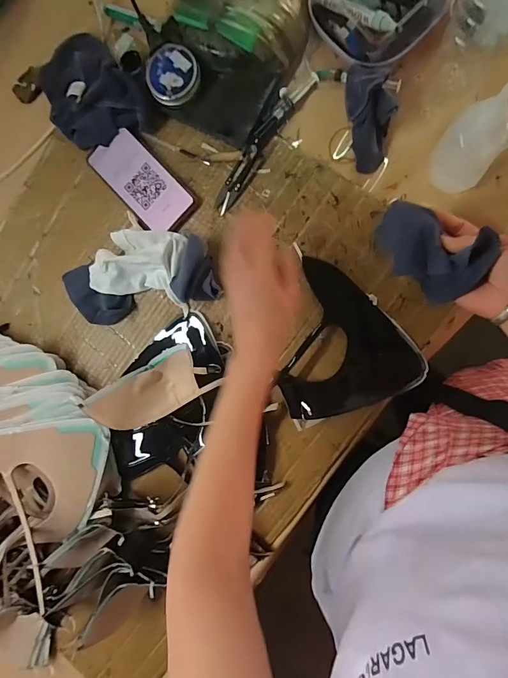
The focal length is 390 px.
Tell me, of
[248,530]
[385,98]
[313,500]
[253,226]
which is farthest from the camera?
[313,500]

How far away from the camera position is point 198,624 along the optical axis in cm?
29.3

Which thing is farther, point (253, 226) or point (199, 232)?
point (199, 232)

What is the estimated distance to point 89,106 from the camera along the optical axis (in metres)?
0.516

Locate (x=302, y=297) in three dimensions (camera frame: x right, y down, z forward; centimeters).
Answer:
(6.5, -5.5, 51.3)

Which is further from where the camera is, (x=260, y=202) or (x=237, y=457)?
(x=260, y=202)

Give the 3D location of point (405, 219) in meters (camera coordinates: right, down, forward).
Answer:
(0.159, -0.126, 0.406)

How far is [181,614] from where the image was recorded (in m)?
0.297

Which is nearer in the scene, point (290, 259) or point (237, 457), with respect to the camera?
point (237, 457)

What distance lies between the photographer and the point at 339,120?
49.1 centimetres

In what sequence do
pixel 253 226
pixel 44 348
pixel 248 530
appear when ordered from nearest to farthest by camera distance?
pixel 248 530, pixel 253 226, pixel 44 348

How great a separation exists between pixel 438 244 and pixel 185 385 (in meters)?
0.348

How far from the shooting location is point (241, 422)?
0.366 m

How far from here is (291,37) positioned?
478 mm

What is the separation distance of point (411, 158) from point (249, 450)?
1.341 ft

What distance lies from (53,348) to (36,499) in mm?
214

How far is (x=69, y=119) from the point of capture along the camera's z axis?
53.0 centimetres

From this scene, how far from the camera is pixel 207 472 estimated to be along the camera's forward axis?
35.5 centimetres

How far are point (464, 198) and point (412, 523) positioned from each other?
1.246ft

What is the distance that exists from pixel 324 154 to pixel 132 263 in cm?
29.3

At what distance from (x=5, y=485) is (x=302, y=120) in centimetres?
62.3

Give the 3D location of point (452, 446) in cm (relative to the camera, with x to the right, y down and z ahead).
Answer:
(19.4, 10.5, 37.7)

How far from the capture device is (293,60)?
1.640 ft
